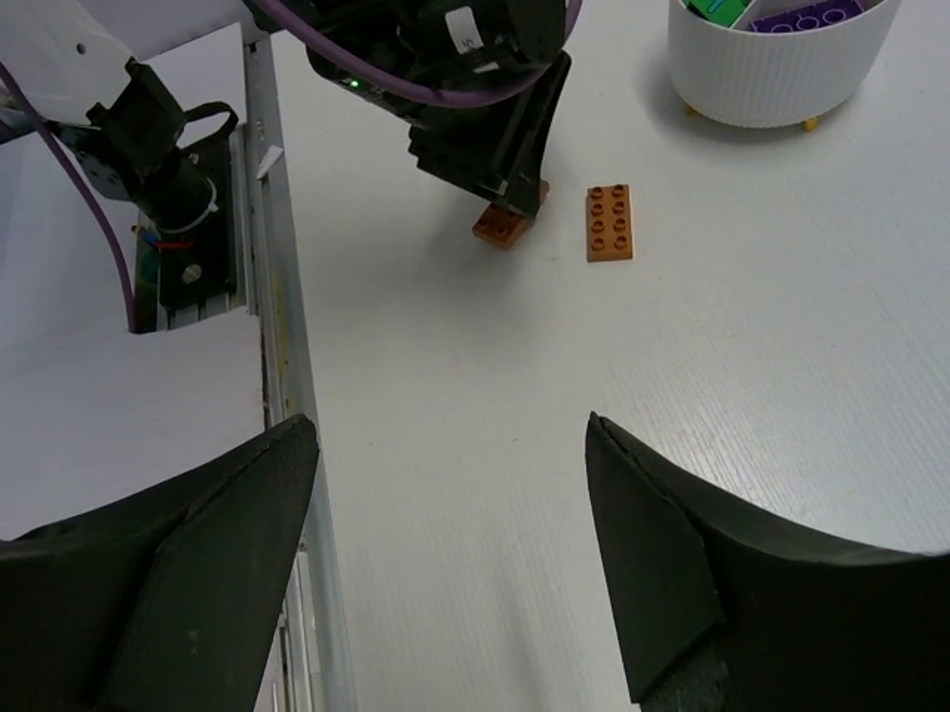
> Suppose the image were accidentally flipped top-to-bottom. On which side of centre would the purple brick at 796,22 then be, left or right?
Right.
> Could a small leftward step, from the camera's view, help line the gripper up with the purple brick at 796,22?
No.
